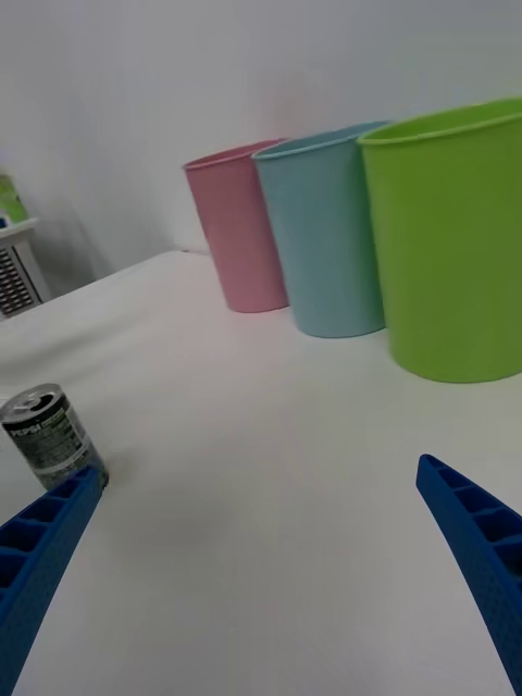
Depth estimate for the surface at column 114, row 557, please. Use centimeters.
32.5

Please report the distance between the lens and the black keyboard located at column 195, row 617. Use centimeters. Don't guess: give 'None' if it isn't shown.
None

51 cm — is the surface at column 202, row 459 closer than that to the camera?
Yes.

